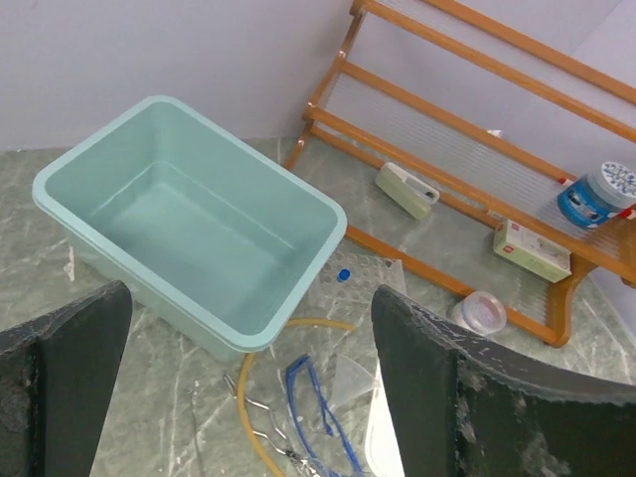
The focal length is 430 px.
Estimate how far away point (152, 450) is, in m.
0.454
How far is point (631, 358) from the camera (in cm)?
66.8
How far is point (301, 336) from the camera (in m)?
0.562
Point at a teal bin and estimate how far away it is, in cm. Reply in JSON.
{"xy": [190, 219], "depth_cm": 61.2}
